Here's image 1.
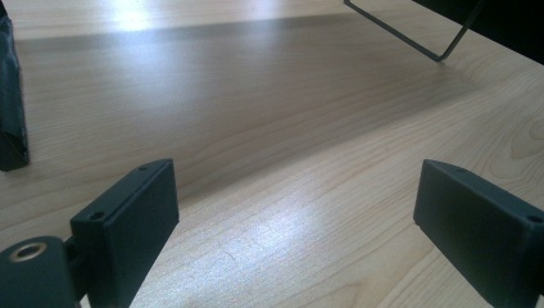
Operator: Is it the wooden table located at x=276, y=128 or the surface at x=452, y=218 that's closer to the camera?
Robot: The surface at x=452, y=218
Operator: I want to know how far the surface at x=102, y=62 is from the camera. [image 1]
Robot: About 0.234 m
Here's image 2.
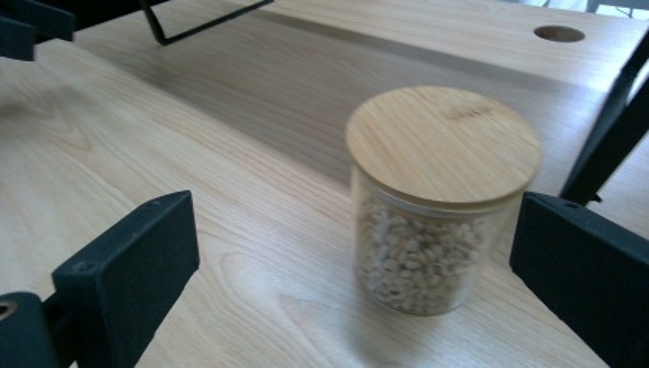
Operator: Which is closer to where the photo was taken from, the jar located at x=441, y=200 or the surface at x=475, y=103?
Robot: The jar located at x=441, y=200
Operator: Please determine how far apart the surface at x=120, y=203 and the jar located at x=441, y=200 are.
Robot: About 0.198 m
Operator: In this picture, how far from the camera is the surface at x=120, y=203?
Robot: About 0.210 m
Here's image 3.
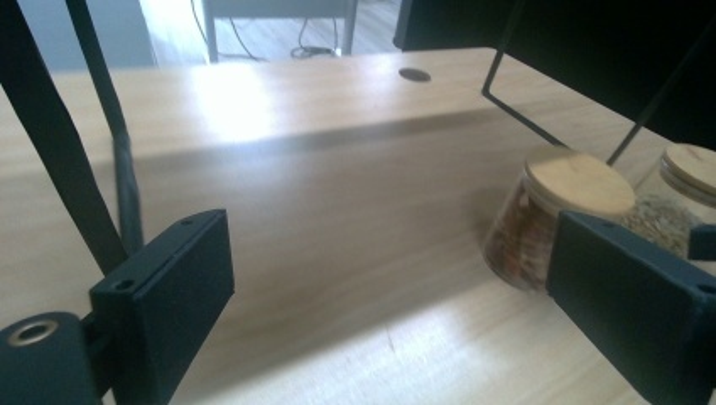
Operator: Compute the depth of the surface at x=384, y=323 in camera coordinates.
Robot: About 0.216 m
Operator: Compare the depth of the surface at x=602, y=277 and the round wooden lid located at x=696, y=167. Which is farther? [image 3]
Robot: The round wooden lid located at x=696, y=167
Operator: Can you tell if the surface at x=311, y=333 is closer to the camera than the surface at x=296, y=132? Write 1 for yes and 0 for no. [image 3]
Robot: 1
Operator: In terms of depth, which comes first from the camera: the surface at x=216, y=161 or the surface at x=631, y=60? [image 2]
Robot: The surface at x=216, y=161
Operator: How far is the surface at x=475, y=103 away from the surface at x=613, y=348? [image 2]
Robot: About 0.094 m
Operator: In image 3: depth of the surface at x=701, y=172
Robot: About 0.252 m
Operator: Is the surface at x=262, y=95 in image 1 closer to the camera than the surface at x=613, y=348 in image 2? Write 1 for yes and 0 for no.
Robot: 0
